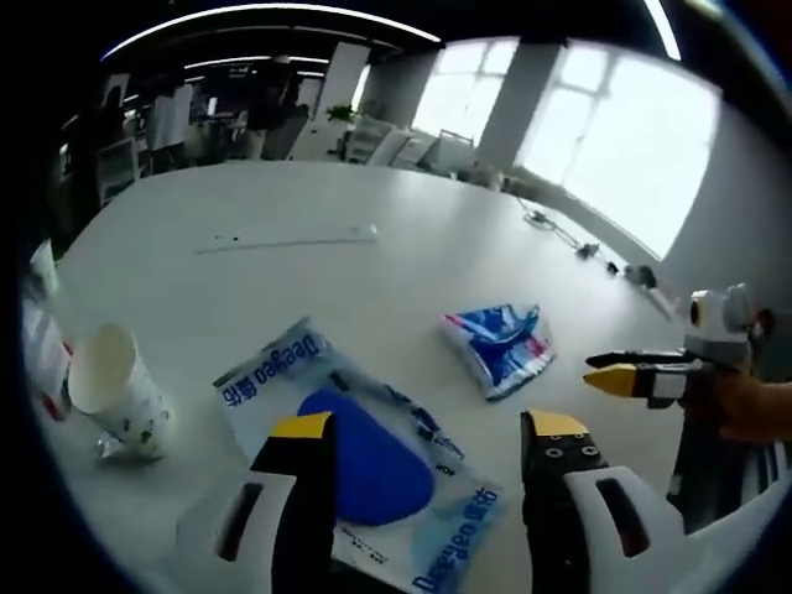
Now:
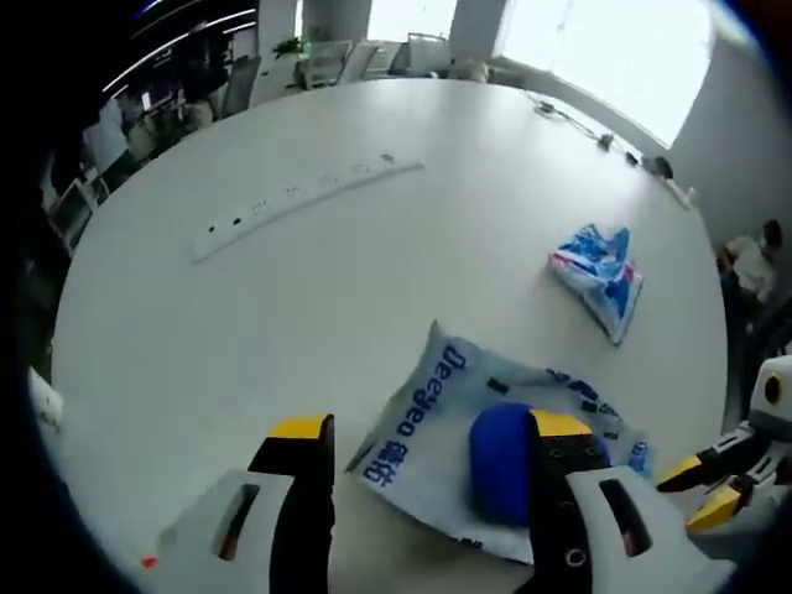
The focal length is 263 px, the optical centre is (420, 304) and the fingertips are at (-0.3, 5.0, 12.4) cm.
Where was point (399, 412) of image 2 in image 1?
[259, 360]
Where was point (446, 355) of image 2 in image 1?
[304, 341]
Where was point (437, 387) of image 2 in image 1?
[290, 358]
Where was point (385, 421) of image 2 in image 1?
[250, 364]
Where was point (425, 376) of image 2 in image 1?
[283, 345]
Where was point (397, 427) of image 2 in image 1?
[254, 370]
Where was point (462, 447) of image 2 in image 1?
[293, 412]
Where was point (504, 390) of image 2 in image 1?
[343, 387]
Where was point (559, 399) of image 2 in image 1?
[396, 415]
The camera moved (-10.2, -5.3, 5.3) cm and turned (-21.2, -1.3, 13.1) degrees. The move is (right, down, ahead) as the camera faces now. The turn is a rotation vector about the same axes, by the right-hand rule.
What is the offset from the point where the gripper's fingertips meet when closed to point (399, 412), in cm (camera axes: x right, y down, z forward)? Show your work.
Match in image 1: (259, 360)
Lens distortion: too large to triangulate
Estimated depth ≈ 13.1 cm
Right of the camera ≈ -1.1 cm
Down from the camera ≈ 5.7 cm
Offset = (right, down, depth) - fingertips = (-1.1, 5.7, 13.1) - (-0.3, 5.0, 12.4) = (-0.8, 0.7, 0.7) cm
Would closing now pinch that exact spot? maybe
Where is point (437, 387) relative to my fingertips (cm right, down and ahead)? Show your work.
Match in image 1: (290, 358)
Lens distortion: too large to triangulate
Estimated depth ≈ 14.1 cm
Right of the camera ≈ 0.9 cm
Down from the camera ≈ 4.6 cm
Offset = (right, down, depth) - fingertips = (0.9, 4.6, 14.1) - (-0.3, 5.0, 12.4) = (1.2, -0.4, 1.7) cm
Would closing now pinch that exact spot? no
